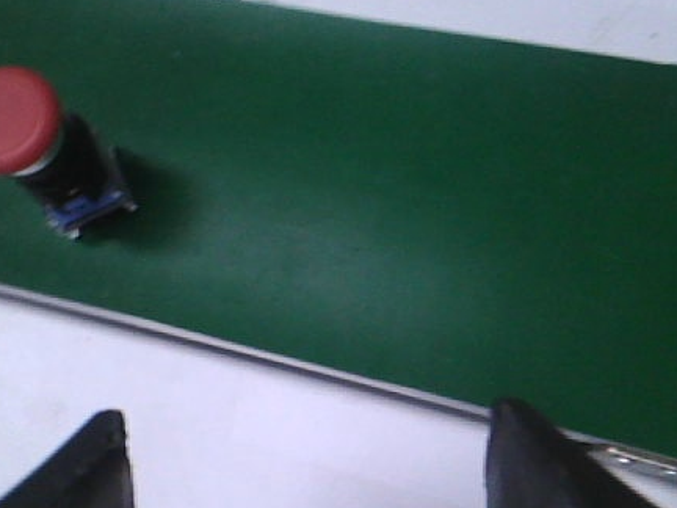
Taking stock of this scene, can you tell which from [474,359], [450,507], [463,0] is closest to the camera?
[474,359]

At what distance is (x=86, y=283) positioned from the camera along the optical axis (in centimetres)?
30.4

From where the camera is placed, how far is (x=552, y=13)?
0.392 metres

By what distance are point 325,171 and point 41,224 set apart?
118 millimetres

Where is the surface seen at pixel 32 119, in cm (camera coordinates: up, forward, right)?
(4.2, 23.7, -9.5)

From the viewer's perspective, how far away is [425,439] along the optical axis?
344 millimetres

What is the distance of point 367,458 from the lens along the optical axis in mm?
344

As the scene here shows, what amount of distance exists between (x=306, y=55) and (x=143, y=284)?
11.6cm

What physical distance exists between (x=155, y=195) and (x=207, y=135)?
33mm

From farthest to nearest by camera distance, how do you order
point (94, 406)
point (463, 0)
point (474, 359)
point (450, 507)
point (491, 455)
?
point (463, 0) > point (94, 406) > point (450, 507) > point (474, 359) > point (491, 455)

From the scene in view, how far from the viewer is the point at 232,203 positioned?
30.8cm

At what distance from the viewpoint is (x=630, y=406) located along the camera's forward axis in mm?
275

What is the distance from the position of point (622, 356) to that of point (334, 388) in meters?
0.129

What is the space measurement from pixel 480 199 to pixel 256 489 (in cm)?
16.2

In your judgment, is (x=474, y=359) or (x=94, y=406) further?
(x=94, y=406)

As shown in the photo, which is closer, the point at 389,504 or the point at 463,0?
the point at 389,504

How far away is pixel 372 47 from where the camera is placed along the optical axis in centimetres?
32.1

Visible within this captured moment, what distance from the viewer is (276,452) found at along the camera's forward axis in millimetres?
349

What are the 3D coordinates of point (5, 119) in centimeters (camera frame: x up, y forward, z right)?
(4.2, 23.8, -10.4)

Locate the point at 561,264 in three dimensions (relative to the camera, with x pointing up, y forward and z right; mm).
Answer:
(-4, 290, 82)

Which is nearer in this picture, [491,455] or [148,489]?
[491,455]

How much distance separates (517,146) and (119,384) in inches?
8.30

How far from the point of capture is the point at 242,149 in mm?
314
